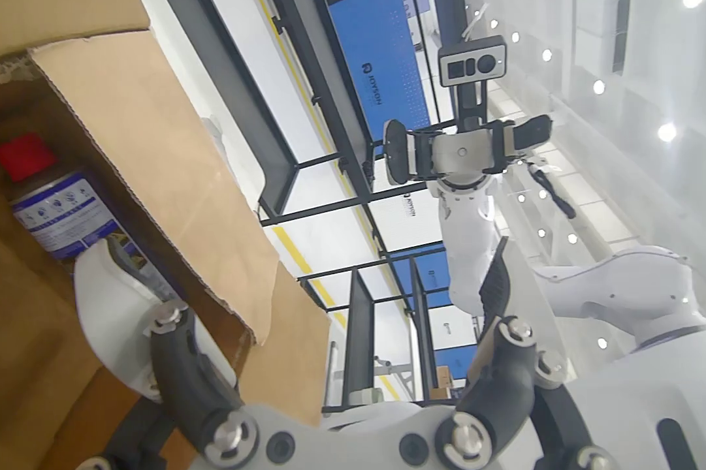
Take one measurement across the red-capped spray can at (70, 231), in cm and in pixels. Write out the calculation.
Real size ≈ 5.8 cm
Edge pixels: (47, 250), (106, 205)
Size in pixels = sqrt((106 - 47)^2 + (250 - 205)^2) = 74 px
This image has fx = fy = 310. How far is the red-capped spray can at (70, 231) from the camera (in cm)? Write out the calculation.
Depth = focal length * real size / size in pixels = 310 * 5.8 / 74 = 24.3 cm
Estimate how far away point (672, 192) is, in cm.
413.2
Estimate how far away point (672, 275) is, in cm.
39.7
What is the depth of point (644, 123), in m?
4.12
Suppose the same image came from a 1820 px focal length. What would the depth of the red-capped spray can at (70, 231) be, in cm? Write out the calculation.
Depth = focal length * real size / size in pixels = 1820 * 5.8 / 74 = 142.6 cm
